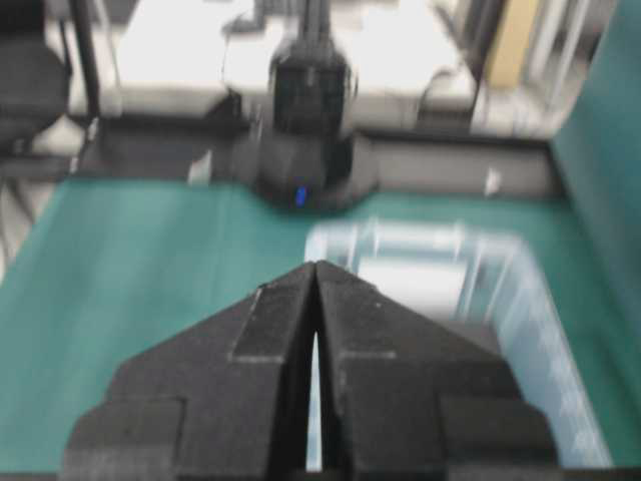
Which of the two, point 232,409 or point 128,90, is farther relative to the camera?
point 128,90

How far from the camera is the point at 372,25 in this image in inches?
54.18

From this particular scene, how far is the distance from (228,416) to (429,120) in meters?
1.049

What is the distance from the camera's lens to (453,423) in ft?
0.257

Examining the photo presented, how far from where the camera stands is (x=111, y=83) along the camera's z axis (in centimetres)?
108.3

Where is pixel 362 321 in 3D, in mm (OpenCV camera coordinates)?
(8, 12, 109)

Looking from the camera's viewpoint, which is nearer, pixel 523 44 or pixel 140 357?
pixel 140 357

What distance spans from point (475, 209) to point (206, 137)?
1.284 ft

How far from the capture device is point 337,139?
0.777 metres

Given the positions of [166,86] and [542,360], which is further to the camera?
[166,86]

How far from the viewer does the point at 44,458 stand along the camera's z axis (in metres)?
0.552

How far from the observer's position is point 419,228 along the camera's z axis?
2.663 feet

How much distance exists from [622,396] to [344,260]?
306 mm

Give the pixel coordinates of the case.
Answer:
[532, 290]

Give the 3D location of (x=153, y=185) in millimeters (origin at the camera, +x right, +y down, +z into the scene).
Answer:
(-212, -85, 848)

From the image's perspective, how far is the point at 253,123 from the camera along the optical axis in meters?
0.934

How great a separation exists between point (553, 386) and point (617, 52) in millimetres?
426

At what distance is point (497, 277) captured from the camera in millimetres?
565
